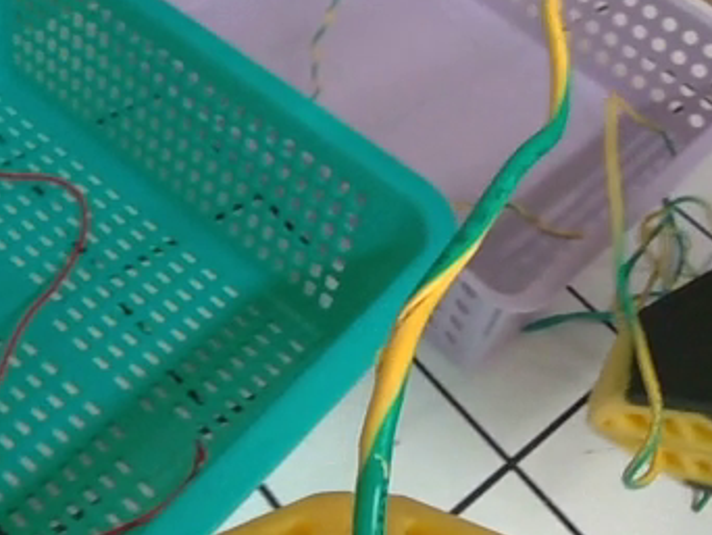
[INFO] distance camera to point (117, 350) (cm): 40
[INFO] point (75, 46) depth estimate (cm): 44
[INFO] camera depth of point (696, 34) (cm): 49
